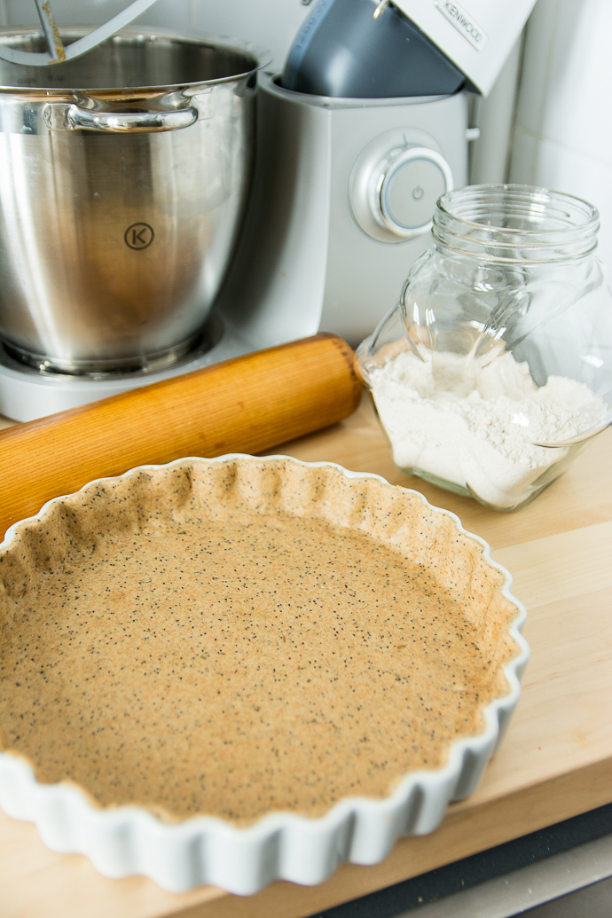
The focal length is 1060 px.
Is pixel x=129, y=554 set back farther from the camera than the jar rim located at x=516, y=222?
no
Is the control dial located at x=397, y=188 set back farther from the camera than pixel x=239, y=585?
yes
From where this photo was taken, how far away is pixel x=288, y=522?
Pixel x=288, y=522 sits about 62.0 centimetres away.
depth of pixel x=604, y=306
65.1 centimetres from the camera.
